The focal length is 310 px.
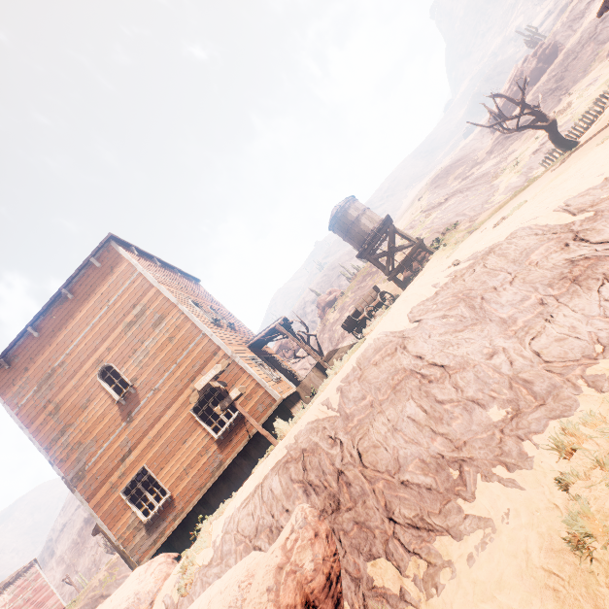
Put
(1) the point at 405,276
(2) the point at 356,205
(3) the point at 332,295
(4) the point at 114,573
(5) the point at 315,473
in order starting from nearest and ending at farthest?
(5) the point at 315,473 < (2) the point at 356,205 < (1) the point at 405,276 < (4) the point at 114,573 < (3) the point at 332,295

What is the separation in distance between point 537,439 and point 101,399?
14.2 metres

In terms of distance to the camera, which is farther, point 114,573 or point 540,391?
point 114,573

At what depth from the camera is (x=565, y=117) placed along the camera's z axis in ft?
89.6

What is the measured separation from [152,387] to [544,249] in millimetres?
12980

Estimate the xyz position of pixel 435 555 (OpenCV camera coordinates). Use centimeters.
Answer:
(161, 307, 380)

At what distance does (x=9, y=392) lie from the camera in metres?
13.1

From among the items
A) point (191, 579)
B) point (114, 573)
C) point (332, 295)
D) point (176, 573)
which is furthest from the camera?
point (332, 295)

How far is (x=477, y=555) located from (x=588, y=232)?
15.5 feet

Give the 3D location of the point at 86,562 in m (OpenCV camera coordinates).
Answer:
(-37.49, 44.56, 53.71)

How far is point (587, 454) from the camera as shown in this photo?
127 inches

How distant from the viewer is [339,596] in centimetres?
423

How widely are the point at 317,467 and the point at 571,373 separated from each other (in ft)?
13.6

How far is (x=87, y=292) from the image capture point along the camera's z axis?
1338 cm

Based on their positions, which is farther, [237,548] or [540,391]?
[237,548]

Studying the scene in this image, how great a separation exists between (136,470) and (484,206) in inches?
1283

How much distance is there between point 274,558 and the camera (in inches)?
181

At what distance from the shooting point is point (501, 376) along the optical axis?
14.3 ft

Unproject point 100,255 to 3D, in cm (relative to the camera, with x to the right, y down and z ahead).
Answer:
(-887, -211, 1358)

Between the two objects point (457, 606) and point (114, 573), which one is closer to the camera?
point (457, 606)

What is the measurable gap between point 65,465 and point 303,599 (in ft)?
41.5

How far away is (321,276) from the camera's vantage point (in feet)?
240

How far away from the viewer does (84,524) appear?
61.5 m
